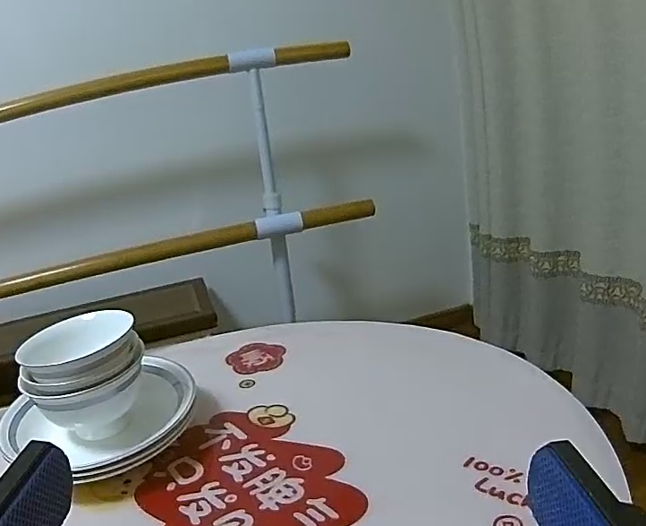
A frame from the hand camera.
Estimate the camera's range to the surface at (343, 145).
It's about 177.0 centimetres away.
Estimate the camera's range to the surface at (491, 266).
It's about 171.9 centimetres away.
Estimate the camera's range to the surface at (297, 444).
It's about 45.7 centimetres away.
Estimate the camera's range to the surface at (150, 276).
It's about 169.1 centimetres away.
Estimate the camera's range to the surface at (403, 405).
It's about 48.9 centimetres away.
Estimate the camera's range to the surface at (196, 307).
It's about 148.9 centimetres away.
